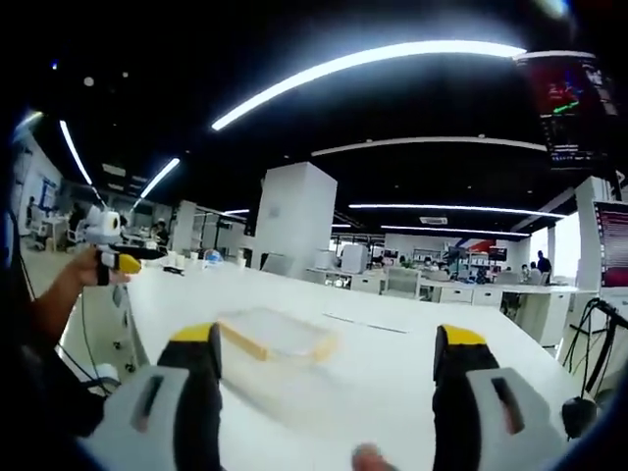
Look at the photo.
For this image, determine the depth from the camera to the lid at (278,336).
~27.9 cm
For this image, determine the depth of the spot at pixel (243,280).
~115.0 cm
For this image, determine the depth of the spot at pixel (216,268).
~143.1 cm
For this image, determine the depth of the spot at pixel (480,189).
~341.7 cm
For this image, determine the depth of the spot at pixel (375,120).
~237.1 cm
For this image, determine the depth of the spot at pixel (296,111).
~239.5 cm
